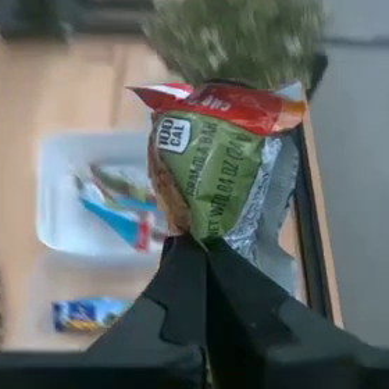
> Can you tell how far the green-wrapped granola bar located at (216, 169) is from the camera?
About 107 mm from the camera.
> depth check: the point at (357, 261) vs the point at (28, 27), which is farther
The point at (357, 261), by depth.
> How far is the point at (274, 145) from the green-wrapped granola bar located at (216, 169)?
~17 mm
